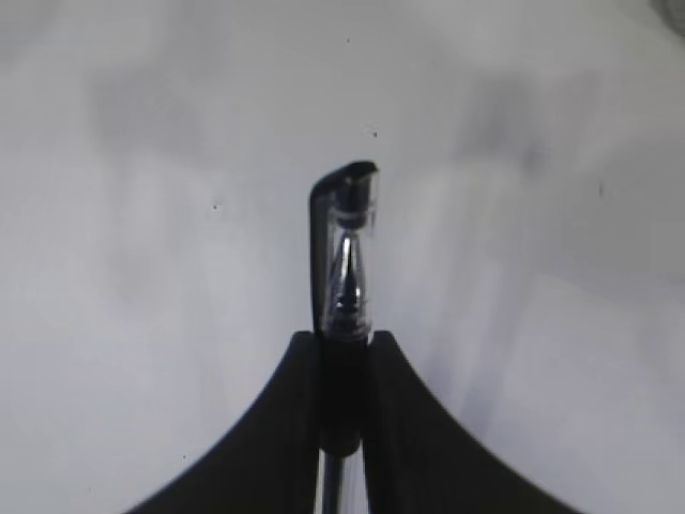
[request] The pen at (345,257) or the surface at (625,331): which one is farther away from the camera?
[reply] surface at (625,331)
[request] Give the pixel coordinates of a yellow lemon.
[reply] No yellow lemon in view
